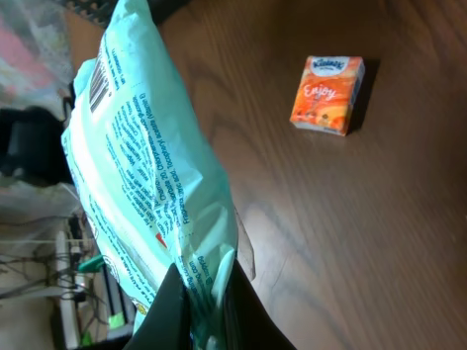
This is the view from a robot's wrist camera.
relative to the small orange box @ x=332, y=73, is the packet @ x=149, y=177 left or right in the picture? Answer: Left.
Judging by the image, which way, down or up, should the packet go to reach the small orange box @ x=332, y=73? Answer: Up.
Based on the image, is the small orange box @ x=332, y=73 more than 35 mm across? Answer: Yes.
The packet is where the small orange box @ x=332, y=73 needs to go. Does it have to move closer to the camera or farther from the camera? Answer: Closer.
